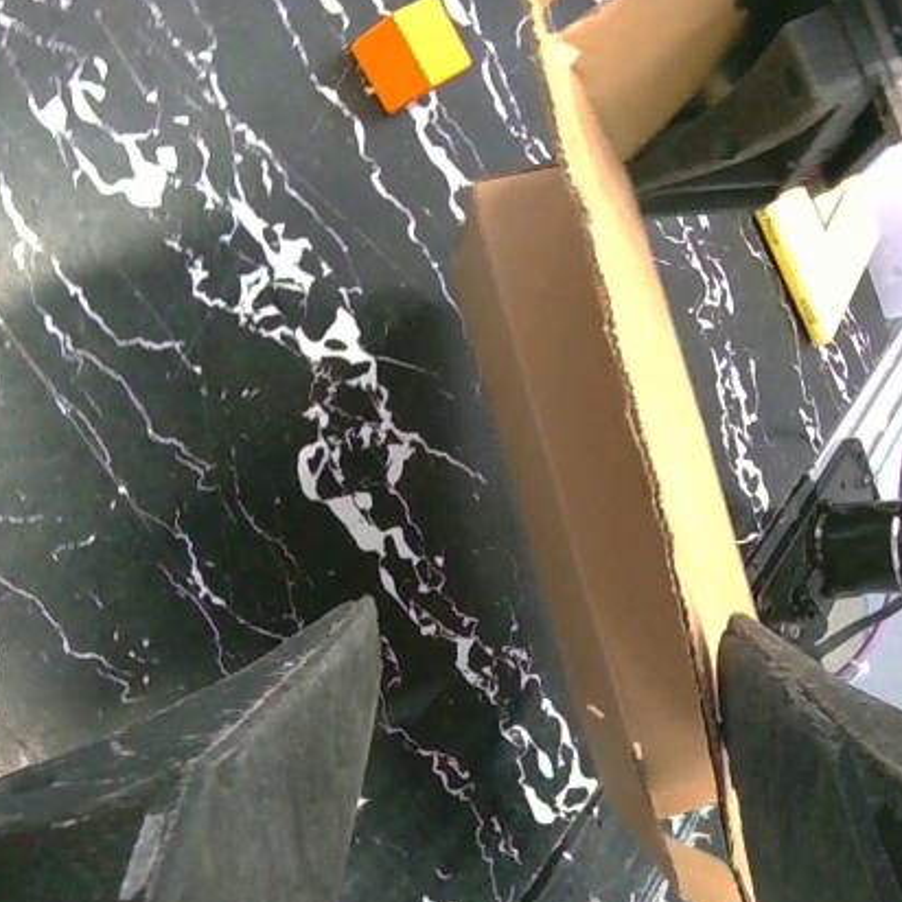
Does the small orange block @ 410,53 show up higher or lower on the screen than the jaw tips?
Higher.
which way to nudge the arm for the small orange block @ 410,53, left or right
Left.
